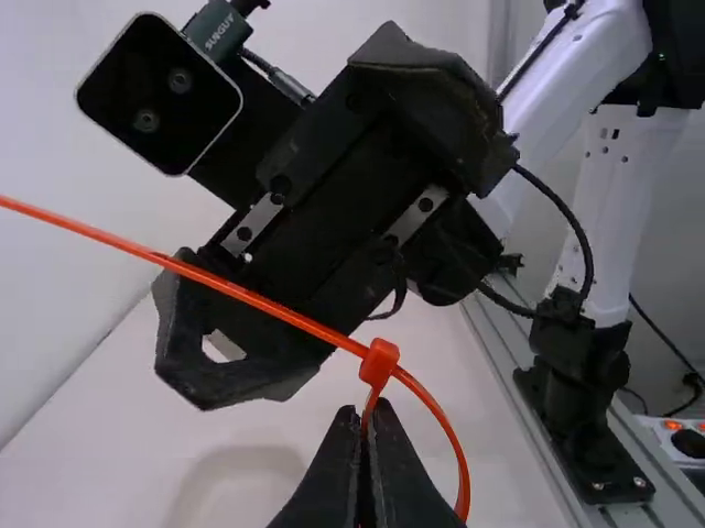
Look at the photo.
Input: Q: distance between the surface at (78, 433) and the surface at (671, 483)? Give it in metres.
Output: 0.699 metres
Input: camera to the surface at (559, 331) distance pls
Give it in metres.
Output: 0.424 metres
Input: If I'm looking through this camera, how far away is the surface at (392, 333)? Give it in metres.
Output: 0.759 metres
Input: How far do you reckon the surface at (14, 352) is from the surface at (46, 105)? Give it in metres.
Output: 0.404 metres
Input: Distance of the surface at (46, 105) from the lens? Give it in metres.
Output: 0.705 metres
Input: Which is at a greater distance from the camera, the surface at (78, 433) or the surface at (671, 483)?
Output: the surface at (78, 433)
